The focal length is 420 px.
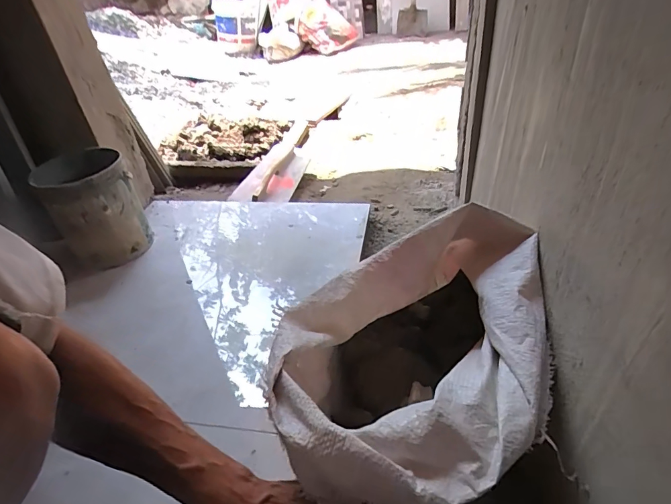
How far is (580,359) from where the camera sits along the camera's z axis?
0.38 meters

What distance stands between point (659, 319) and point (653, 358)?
2.7 centimetres

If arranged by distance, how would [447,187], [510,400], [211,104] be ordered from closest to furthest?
[510,400]
[447,187]
[211,104]

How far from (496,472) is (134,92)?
8.351ft

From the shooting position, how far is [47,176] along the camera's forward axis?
937 millimetres

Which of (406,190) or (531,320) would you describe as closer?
(531,320)

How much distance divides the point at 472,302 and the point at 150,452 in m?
0.48

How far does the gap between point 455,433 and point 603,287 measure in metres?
0.17

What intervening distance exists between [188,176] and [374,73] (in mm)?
1636

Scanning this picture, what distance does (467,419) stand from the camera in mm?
359

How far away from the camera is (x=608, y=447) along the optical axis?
32.4 centimetres

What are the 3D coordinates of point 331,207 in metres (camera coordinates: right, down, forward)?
(-0.009, -0.112, 1.051)

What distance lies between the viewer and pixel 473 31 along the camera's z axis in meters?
0.90

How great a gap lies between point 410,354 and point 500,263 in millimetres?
161

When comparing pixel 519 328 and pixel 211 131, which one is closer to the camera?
pixel 519 328

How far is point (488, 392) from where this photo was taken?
38.9cm

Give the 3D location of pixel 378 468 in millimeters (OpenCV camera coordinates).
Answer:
(34, 170, 332)

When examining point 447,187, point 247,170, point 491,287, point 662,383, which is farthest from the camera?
point 247,170

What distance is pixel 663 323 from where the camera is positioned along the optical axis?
0.860 feet

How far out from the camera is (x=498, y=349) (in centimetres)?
43.1

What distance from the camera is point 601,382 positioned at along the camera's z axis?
340 mm

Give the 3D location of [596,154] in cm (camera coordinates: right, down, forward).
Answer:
(21.9, -8.2, 35.2)

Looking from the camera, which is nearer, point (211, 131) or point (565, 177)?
point (565, 177)
